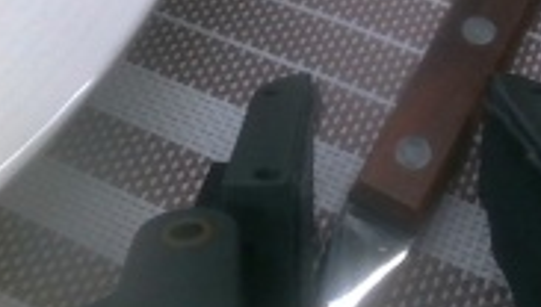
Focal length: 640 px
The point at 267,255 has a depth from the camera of 7.1 centimeters.
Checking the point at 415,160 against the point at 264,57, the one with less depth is the point at 415,160.
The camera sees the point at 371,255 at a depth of 10.4 centimeters.
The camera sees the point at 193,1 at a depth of 12.9 centimeters.
